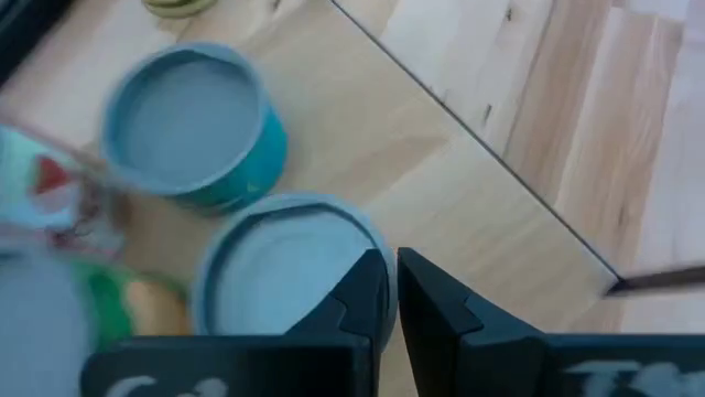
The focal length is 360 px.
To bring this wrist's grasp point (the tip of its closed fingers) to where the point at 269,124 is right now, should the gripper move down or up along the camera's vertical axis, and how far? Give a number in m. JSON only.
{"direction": "up", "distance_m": 0.050}

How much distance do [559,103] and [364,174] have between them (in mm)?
138

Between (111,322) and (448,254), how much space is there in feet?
0.389

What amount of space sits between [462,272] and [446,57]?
0.147 m

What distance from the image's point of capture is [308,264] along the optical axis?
0.117m

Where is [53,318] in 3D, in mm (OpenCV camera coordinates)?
(-83, 32, 97)

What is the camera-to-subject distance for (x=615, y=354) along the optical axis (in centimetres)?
3.5

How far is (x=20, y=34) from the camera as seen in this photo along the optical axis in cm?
24.5

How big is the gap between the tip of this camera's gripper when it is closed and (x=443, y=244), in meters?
0.048

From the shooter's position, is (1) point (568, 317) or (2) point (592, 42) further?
(2) point (592, 42)

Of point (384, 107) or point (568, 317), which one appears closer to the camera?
point (568, 317)

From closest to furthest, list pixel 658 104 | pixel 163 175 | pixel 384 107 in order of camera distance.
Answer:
pixel 163 175 < pixel 384 107 < pixel 658 104

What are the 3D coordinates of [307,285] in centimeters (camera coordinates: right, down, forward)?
(-1.6, 2.7, 11.5)

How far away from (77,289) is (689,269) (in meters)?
0.260

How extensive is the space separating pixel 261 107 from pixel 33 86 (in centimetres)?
22.2

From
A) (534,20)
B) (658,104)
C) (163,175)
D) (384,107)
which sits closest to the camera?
(163,175)

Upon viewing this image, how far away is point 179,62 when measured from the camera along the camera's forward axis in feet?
0.482

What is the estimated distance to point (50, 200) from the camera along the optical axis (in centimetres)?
12.2

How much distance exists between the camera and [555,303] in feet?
0.458

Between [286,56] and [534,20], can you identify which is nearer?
[286,56]

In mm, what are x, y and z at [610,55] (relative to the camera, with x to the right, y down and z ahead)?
(159, -91, 220)

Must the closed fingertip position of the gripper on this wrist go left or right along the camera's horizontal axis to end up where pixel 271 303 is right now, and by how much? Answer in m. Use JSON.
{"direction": "left", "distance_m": 0.037}

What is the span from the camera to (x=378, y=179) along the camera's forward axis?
6.32 inches

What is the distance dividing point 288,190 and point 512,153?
131 mm

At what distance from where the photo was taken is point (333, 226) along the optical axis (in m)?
0.120

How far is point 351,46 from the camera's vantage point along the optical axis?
180 mm

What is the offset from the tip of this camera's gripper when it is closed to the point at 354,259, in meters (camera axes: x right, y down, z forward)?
(-0.011, 0.000, 0.008)
